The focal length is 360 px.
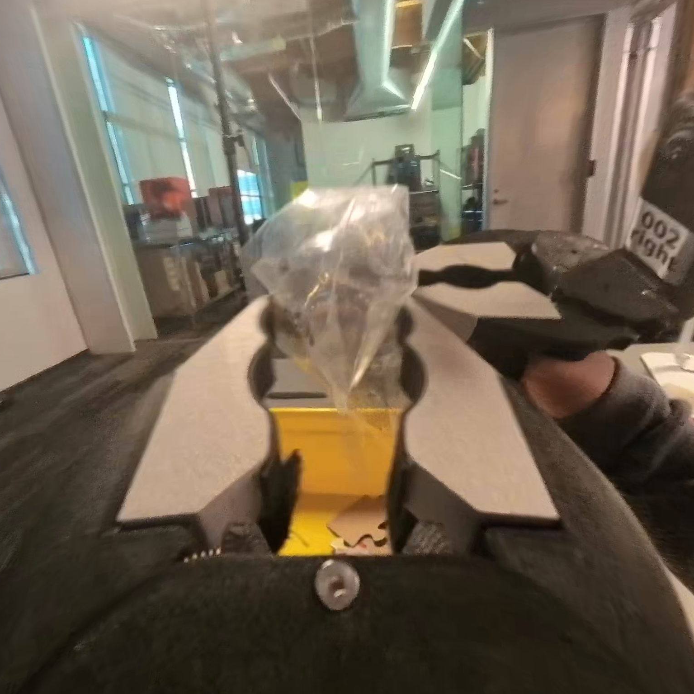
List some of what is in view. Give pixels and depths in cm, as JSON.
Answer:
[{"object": "lamp pole", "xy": [226, 114], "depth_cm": 74.4}, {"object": "bag", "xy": [329, 269], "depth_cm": 11.2}, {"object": "yellow bin", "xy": [334, 442], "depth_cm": 39.1}]

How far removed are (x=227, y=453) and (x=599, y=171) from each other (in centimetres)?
469.9

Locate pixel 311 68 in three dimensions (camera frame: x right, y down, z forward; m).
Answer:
(-0.474, -3.735, 4.747)

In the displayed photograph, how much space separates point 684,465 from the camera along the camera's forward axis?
0.208 m

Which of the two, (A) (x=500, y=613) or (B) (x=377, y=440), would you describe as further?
(B) (x=377, y=440)

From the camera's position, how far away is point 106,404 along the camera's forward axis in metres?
2.210

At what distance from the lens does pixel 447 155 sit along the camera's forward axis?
4.372 meters

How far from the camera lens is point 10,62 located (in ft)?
7.813

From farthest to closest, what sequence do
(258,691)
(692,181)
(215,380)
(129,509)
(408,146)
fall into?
(408,146) → (692,181) → (215,380) → (129,509) → (258,691)

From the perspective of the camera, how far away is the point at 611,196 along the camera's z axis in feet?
13.178

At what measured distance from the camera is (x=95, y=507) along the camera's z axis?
0.208 ft

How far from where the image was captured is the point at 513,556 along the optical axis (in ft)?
0.192

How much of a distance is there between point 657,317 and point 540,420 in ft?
0.452

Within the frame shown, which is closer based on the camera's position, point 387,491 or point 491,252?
point 491,252

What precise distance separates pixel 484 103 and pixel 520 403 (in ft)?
15.052

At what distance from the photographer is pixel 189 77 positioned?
4.714 metres

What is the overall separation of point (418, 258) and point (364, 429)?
231 mm

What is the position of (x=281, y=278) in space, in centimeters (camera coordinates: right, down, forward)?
(-2.2, -2.3, 12.1)
